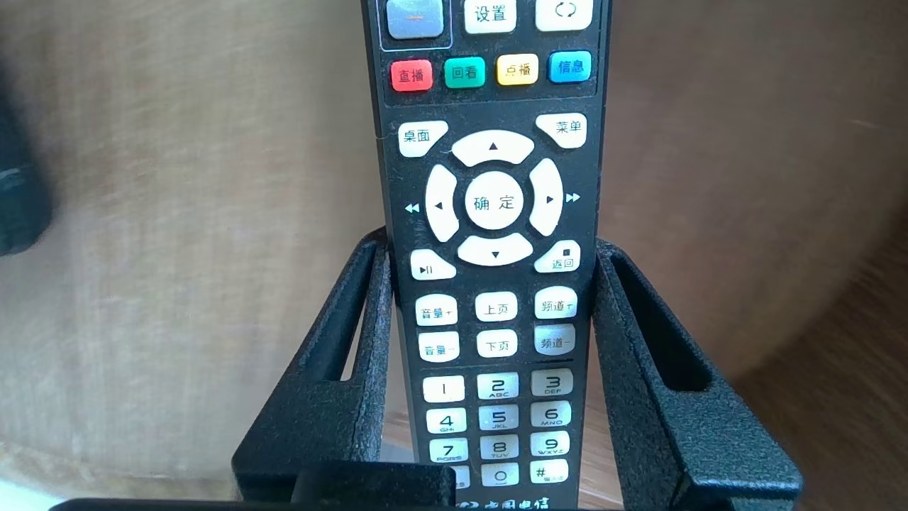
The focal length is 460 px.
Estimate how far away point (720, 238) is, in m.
0.233
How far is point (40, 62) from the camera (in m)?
0.123
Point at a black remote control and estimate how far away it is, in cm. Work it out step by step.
Position in the image: (490, 177)
Endpoints: (393, 254), (593, 254)
Apparent size = 593 - 393 = 200 px
Actual size ≈ 4.5 cm
Distance = focal length × actual size / apparent size = 460 × 4.5 / 200 = 10.3 cm
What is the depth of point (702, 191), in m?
0.225
